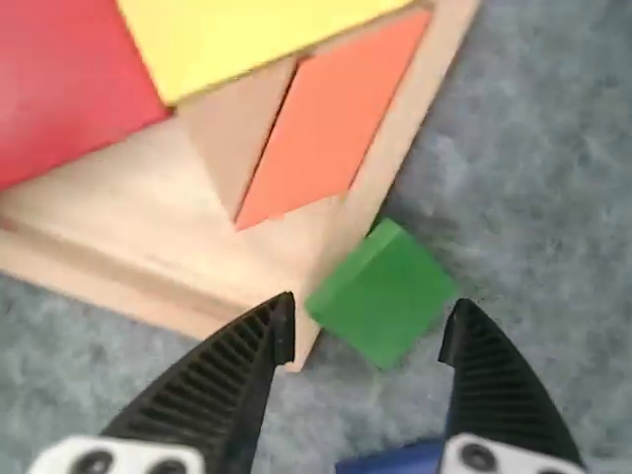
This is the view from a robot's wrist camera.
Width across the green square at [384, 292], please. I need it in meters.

0.035 meters

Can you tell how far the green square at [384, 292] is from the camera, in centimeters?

13.3 centimeters

